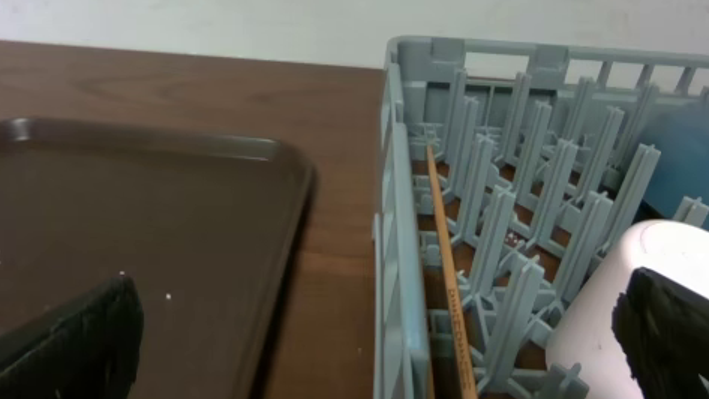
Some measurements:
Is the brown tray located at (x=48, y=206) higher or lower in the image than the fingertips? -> higher
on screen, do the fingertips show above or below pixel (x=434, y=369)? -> above
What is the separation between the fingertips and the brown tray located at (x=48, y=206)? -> 35.6 centimeters
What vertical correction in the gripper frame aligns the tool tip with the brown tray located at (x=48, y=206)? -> down by 12.4 centimeters
